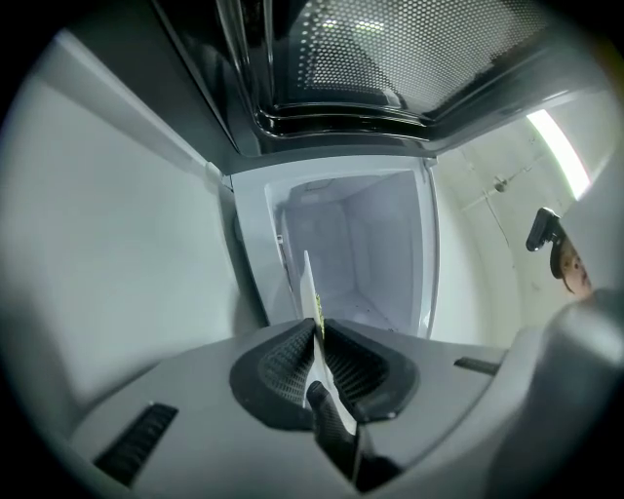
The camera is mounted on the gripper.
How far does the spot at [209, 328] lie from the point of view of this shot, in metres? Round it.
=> approx. 0.08 m
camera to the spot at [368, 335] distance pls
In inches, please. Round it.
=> approx. 3 in
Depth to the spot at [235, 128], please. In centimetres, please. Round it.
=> approx. 6 cm
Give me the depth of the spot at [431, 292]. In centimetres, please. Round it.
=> approx. 18 cm
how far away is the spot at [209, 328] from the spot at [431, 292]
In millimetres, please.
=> approx. 267 mm
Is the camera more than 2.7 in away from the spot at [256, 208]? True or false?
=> true
